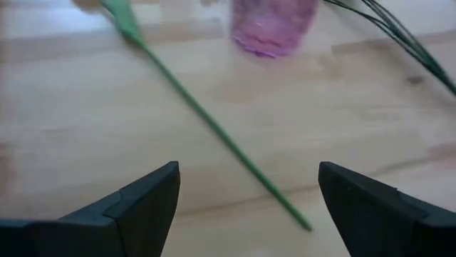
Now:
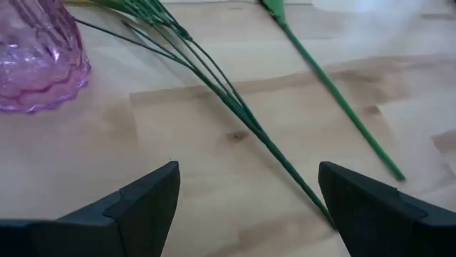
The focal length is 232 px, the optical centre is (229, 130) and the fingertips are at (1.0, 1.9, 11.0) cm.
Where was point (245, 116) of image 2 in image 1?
[429, 62]
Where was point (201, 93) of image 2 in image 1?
[384, 45]
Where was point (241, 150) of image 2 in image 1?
[419, 92]
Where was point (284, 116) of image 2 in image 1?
out of view
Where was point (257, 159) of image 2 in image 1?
[434, 99]
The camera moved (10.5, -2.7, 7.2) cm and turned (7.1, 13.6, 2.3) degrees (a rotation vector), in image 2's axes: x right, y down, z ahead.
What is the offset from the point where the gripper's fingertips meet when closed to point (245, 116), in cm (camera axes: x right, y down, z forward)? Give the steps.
In image 1: (429, 62)
Lens distortion: small
Corrected for the turn = (429, 62) rotated by (-7.1, -13.6, -2.3) degrees = (343, 94)
Disparity in x = 343 - 245 = 98 px
Pixels from centre = 343 - 229 = 114 px
Depth = (focal length * move right - pixels from centre * move ahead) / disparity = (232 * 10.5 - 114 * 7.2) / 98 = (2436 - 820.8) / 98 = 1615.2 / 98 = 16.5 cm
Right of the camera = (x - centre x) * depth / focal length = (245 - 229) * 16.5 / 232 = 1.1 cm
Down from the camera = (y - centre y) * depth / focal length = (116 - 130) * 16.5 / 232 = -1.0 cm
Offset = (right, down, depth) - fingertips = (1.1, -1.0, 16.5) - (1.0, 1.9, 11.0) = (0.1, -2.9, 5.5) cm
If I closed now, would that point be between the fingertips? no
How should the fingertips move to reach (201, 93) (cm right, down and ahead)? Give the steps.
In image 1: (384, 45)
Lens distortion: small
Corrected for the turn = (384, 45) rotated by (-7.1, -13.6, -2.3) degrees = (308, 80)
Disparity in x = 308 - 201 = 107 px
Pixels from centre = 308 - 229 = 79 px
Depth = (focal length * move right - pixels from centre * move ahead) / disparity = (232 * 10.5 - 79 * 7.2) / 107 = (2436 - 568.8) / 107 = 1867.2 / 107 = 17.5 cm
Right of the camera = (x - centre x) * depth / focal length = (201 - 229) * 17.5 / 232 = -2.1 cm
Down from the camera = (y - centre y) * depth / focal length = (93 - 130) * 17.5 / 232 = -2.8 cm
Offset = (right, down, depth) - fingertips = (-2.1, -2.8, 17.5) - (1.0, 1.9, 11.0) = (-3.1, -4.7, 6.5) cm
If I closed now, would that point be between the fingertips? no
